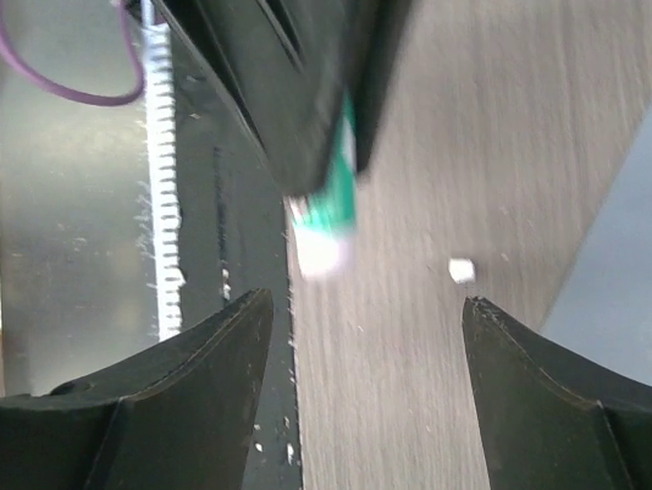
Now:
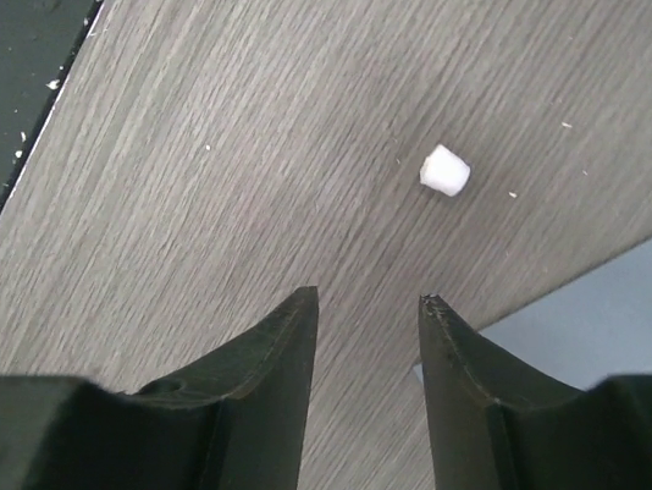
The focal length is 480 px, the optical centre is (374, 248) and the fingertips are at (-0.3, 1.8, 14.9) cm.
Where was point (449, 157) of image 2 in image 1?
[458, 261]
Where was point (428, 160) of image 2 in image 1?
[451, 269]
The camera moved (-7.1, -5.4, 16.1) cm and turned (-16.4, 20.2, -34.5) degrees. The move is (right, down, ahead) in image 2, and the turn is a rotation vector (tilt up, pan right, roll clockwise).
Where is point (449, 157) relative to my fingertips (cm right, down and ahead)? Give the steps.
In image 1: (458, 261)
Lens distortion: small
Without the rotation = (458, 261) rotated by (16.4, -20.2, 34.5) degrees = (315, 124)
Parallax in x = 315 - 449 = -134 px
Pixels from centre = 315 - 374 = -59 px
Depth = (focal length * move right - pixels from centre * move ahead) / parallax = (480 * (-7.1) - (-59) * 16.1) / (-134) = (-3408 - (-949.9)) / (-134) = -2458.1 / (-134) = 18.3 cm
Right of the camera = (x - centre x) * depth / focal length = (449 - 374) * 18.3 / 480 = 2.9 cm
Down from the camera = (y - centre y) * depth / focal length = (157 - 248) * 18.3 / 480 = -3.5 cm
From the fingertips = (right, down, depth) - fingertips = (2.9, -3.5, 18.3) - (-0.3, 1.8, 14.9) = (3.2, -5.3, 3.4) cm
Is that point where the fingertips would close? no
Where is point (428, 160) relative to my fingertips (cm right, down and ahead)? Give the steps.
In image 1: (451, 269)
Lens distortion: small
Without the rotation = (451, 269) rotated by (16.4, -20.2, 34.5) degrees = (305, 126)
Parallax in x = 305 - 428 = -123 px
Pixels from centre = 305 - 374 = -69 px
Depth = (focal length * move right - pixels from centre * move ahead) / parallax = (480 * (-7.1) - (-69) * 16.1) / (-123) = (-3408 - (-1110.9)) / (-123) = -2297.1 / (-123) = 18.7 cm
Right of the camera = (x - centre x) * depth / focal length = (428 - 374) * 18.7 / 480 = 2.1 cm
Down from the camera = (y - centre y) * depth / focal length = (160 - 248) * 18.7 / 480 = -3.4 cm
From the fingertips = (right, down, depth) - fingertips = (2.1, -3.4, 18.7) - (-0.3, 1.8, 14.9) = (2.4, -5.2, 3.8) cm
Is that point where the fingertips would close? no
